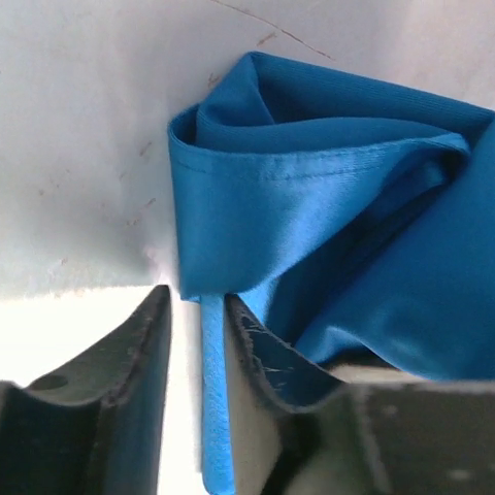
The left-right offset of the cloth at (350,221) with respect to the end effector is 4 cm right.
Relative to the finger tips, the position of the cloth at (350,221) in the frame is higher.
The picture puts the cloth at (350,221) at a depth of 13 cm.
